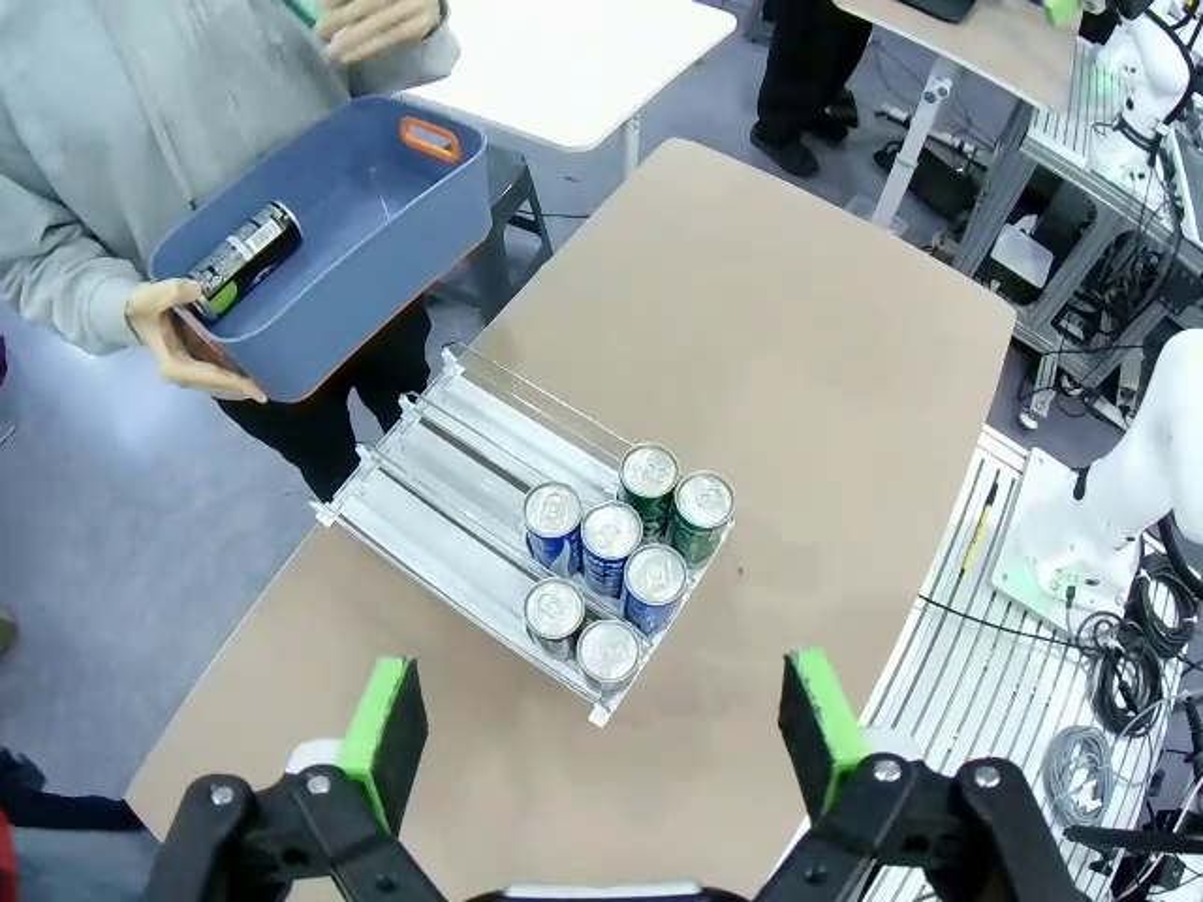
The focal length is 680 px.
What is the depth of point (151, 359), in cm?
185.5
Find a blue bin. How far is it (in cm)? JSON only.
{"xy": [382, 183], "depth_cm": 63.5}
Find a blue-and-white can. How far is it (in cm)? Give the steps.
Pixel: (553, 506)
Edge pixels: (527, 528), (579, 528)
Size in the image = 579 - 527 = 52 px
Physical size ≈ 4.4 cm
Depth = focal length × physical size / size in the image = 680 × 4.4 / 52 = 57.5 cm
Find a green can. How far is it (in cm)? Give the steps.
Pixel: (703, 502)
Edge pixels: (673, 515), (729, 523)
Size in the image = √((729 - 673)² + (523 - 515)²) = 57 px
Physical size ≈ 4.8 cm
Depth = focal length × physical size / size in the image = 680 × 4.8 / 57 = 57.3 cm
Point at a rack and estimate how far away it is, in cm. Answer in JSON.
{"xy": [433, 498], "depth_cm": 71.2}
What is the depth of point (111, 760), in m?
1.306
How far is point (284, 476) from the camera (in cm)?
169.7
